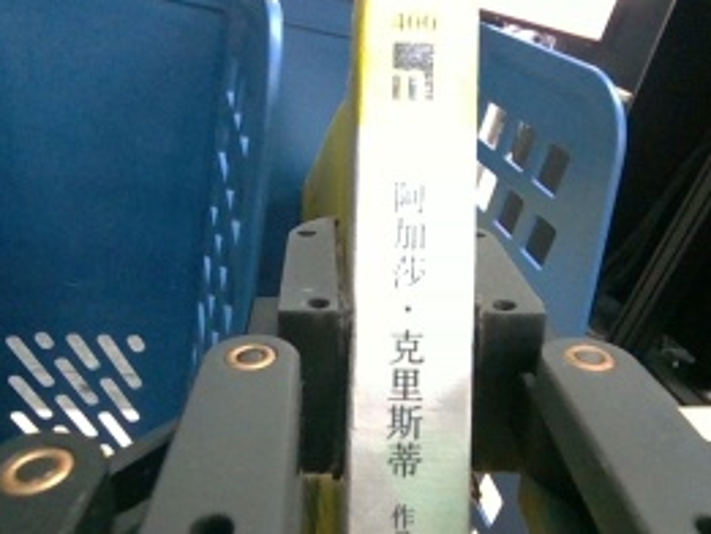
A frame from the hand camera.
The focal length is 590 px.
> the depth at the surface at (50,350) (cm)?
22
> Roughly how much farther back than the surface at (437,472) is the surface at (709,118) (cm)?
136
> Camera distance of the surface at (50,276) (cm)?
20
> Okay, the surface at (257,344) versus the surface at (143,224): which one's closer to the camera?
surface at (257,344)
> Can you tell how far the surface at (140,268) is from the camera (cm)?
21
> Next, the distance between the surface at (50,276) and the surface at (140,268). (Unit: cm)
3
